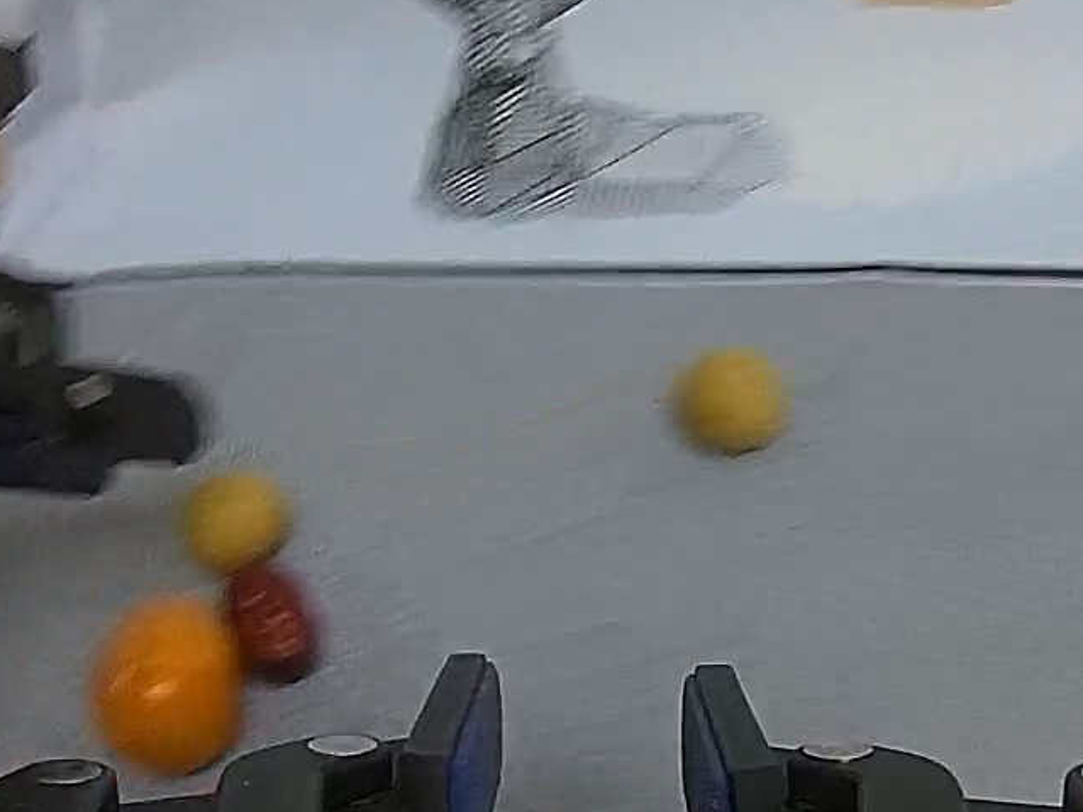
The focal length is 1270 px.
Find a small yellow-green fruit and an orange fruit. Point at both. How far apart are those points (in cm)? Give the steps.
Small yellow-green fruit: pixel (733, 400), depth ~ 32.1 cm
Orange fruit: pixel (166, 677), depth ~ 26.7 cm
Difference across the image ~ 14.4 cm
Depth difference = 32.1 - 26.7 = 5.4 cm
Distance = sqrt(difference across the image**2 + depth difference**2) = sqrt(14.4**2 + 5.4**2) = 15.4 cm
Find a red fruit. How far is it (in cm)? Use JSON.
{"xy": [270, 616], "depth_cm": 29.1}
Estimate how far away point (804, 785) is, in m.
0.104
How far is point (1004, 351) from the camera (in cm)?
34.3
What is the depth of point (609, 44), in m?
0.451
